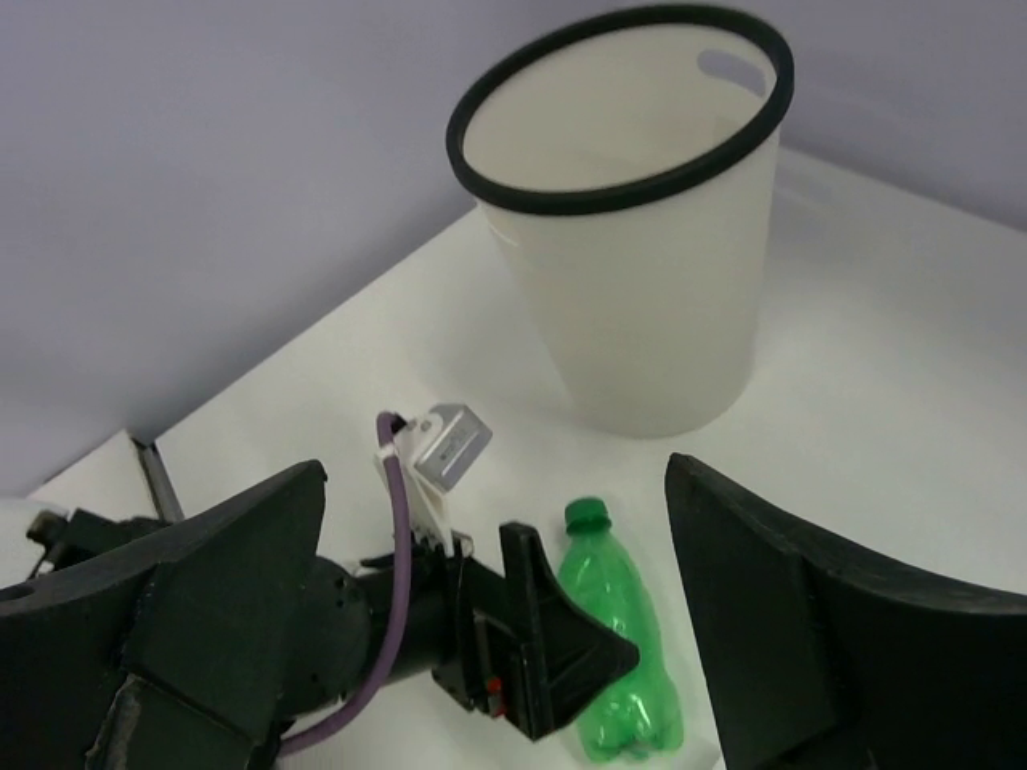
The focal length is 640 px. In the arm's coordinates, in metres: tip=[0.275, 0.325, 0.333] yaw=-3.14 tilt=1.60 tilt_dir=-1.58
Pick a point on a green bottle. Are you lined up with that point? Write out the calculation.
Green bottle: at (633, 722)
Spot straight below the gripper: (633, 732)
Offset right in the image: about 0.000 m
Offset up in the image: about 0.005 m
Image right, in the arm's axes = (cos(yaw), sin(yaw)) = (cos(-3.14), sin(-3.14)) = (-1.000, -0.002)
Image up, in the arm's axes = (-sin(yaw), cos(yaw)) = (0.002, -1.000)
Move = offset right * image right + offset up * image up = 0.000 * (-1.000, -0.002) + 0.005 * (0.002, -1.000) = (0.000, -0.005) m
New position = tip + move = (0.275, 0.325) + (0.000, -0.005) = (0.275, 0.320) m
Length of the move = sqrt(0.000^2 + (-0.005)^2) = 0.005 m
Lined up (within 0.02 m)? 0.005 < 0.02, so yes
